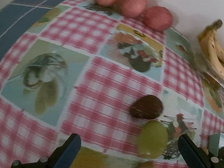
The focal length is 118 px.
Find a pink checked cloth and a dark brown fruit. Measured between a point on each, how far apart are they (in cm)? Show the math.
Pink checked cloth: at (96, 95), depth ≈ 15.7 cm
Dark brown fruit: at (147, 107), depth ≈ 14.9 cm
Difference across the image ≈ 6.9 cm
Depth difference = 15.7 - 14.9 = 0.8 cm
Distance = √(difference across the image² + depth difference²) = √(6.9² + 0.8²) = 6.9 cm
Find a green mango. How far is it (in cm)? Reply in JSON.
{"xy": [152, 139], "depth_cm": 13.1}
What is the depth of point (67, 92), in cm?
14.2
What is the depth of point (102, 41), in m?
0.19
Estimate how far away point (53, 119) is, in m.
0.12
